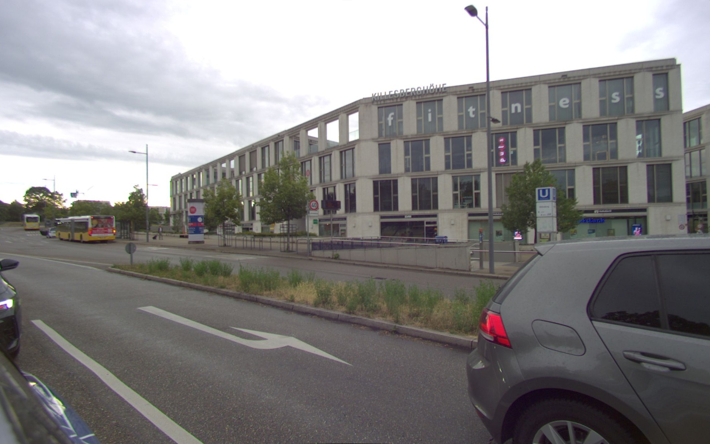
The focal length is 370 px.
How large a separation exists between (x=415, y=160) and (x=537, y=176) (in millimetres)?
23069

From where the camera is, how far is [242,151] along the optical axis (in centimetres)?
6424

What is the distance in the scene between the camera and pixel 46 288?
30.5ft

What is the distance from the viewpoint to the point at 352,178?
4224 cm

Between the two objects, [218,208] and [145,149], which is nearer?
[218,208]

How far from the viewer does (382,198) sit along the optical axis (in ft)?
143

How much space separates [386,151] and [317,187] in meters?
9.81

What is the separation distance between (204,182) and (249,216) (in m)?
21.9

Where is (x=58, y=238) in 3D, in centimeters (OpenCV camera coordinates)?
(-3961, 234, 5032)

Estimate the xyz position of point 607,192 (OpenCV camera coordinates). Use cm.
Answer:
(2371, -256, 3397)

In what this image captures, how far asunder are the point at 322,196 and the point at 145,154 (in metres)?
20.0

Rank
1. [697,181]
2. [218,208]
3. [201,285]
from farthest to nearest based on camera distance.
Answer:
[697,181] > [218,208] > [201,285]

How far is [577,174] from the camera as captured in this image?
3446 centimetres

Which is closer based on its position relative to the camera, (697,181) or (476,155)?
(476,155)

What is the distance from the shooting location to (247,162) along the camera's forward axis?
62.4m

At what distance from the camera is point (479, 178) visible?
122 feet

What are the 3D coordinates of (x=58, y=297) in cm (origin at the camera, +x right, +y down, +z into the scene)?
(-642, 164, 813)

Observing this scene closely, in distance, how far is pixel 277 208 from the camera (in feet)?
80.9

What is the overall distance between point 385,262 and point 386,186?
24.2 metres

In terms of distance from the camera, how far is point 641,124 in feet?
109

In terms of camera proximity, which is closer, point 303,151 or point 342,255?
point 342,255

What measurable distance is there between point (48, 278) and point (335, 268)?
10.2 m

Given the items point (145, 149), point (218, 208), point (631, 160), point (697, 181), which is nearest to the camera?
point (218, 208)
